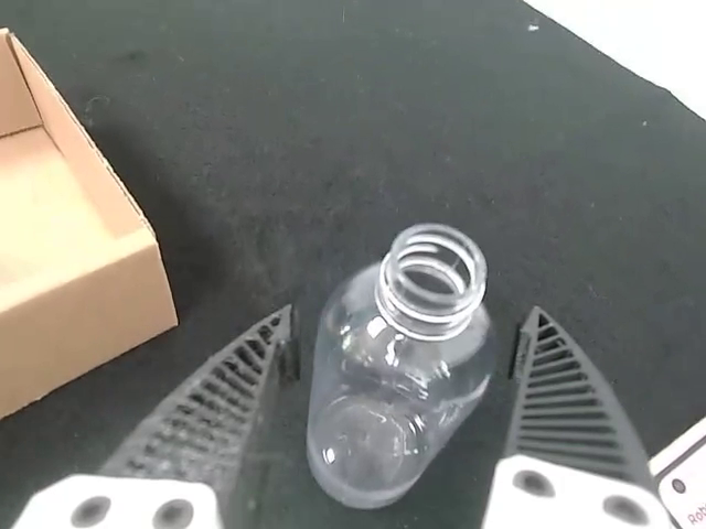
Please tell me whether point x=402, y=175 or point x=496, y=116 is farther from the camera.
point x=496, y=116

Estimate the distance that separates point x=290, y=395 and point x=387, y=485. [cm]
5.3

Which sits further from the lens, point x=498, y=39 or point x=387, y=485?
point x=498, y=39

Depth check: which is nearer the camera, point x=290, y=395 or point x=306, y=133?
point x=290, y=395

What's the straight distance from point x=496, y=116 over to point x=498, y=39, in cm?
9.2

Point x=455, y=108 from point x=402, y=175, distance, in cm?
7.4

